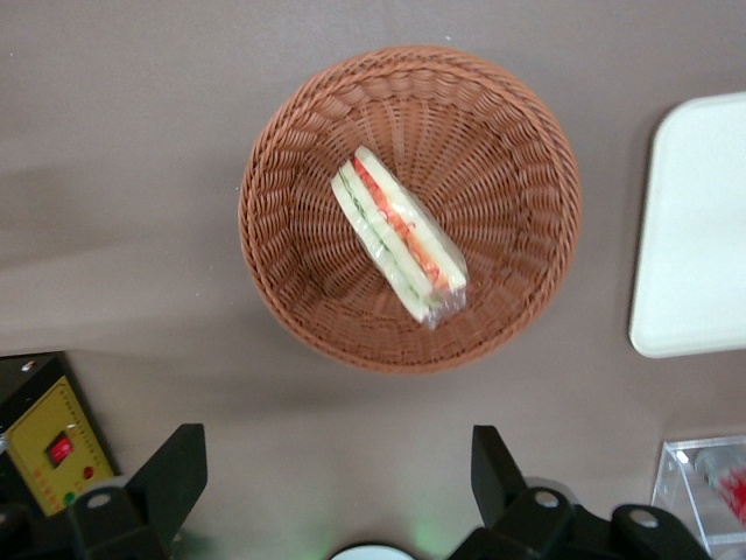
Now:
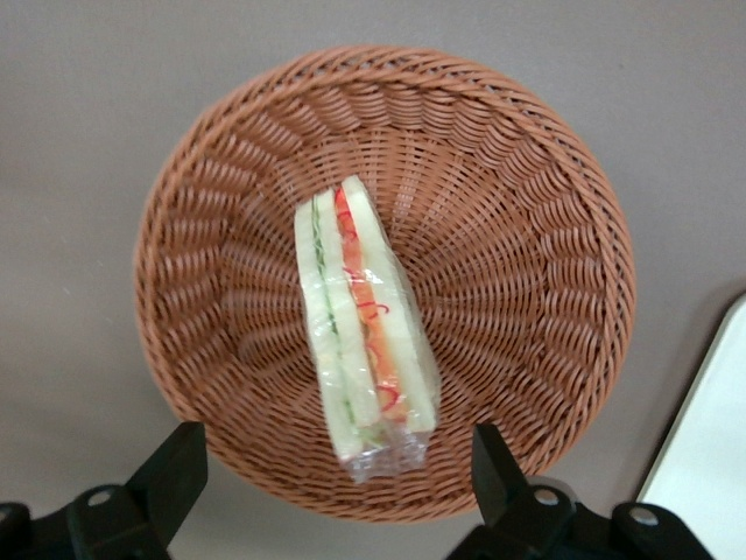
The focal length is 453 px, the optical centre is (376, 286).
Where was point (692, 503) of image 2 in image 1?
[674, 281]
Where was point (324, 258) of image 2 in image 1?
[362, 207]
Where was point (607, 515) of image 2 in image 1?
[618, 311]
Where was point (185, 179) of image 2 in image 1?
[257, 191]
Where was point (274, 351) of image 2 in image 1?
[349, 282]
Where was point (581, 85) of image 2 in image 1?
[492, 17]
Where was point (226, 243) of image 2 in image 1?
[291, 222]
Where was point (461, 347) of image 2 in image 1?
[472, 232]
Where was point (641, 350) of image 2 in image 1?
[602, 188]
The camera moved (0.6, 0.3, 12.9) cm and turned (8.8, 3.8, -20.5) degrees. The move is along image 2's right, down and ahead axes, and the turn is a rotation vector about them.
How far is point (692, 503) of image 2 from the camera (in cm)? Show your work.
In image 1: (674, 281)
Lens distortion: small
Corrected for the turn = (674, 281) rotated by (-8.8, -3.8, 20.5) degrees = (612, 447)
Disparity in x = 612 - 692 = -80 px
Pixels from centre = 612 - 376 = 236 px
Depth = (focal length * move right - pixels from centre * move ahead) / disparity = (453 * 0.6 - 236 * 12.9) / (-80) = (271.8 - 3044.4) / (-80) = -2772.6 / (-80) = 34.7 cm
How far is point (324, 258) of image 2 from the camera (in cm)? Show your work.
In image 1: (362, 207)
Lens distortion: small
Corrected for the turn = (362, 207) rotated by (-8.8, -3.8, 20.5) degrees = (349, 271)
Disparity in x = 349 - 324 = 25 px
Pixels from centre = 349 - 376 = -27 px
Depth = (focal length * move right - pixels from centre * move ahead) / disparity = (453 * 0.6 - (-27) * 12.9) / 25 = (271.8 - (-348.3)) / 25 = 620.1 / 25 = 24.8 cm
